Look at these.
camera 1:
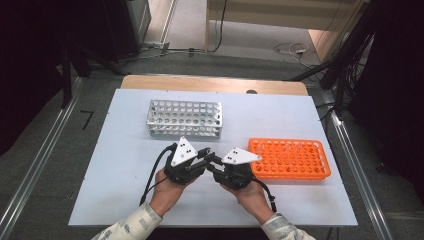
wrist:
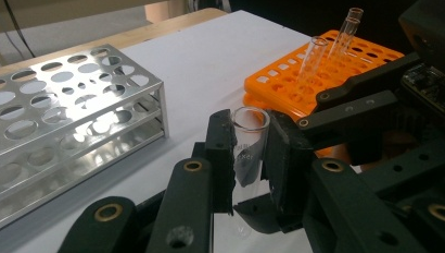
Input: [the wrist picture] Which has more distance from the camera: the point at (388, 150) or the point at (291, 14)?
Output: point at (291, 14)
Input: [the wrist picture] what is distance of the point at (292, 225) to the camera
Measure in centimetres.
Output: 9.5
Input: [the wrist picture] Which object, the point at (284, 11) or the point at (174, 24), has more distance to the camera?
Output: point at (284, 11)
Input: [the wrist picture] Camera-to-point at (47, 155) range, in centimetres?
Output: 18.1
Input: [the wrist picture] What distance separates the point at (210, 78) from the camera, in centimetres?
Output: 35.7
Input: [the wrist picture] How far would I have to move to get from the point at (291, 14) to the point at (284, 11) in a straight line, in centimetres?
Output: 4.4
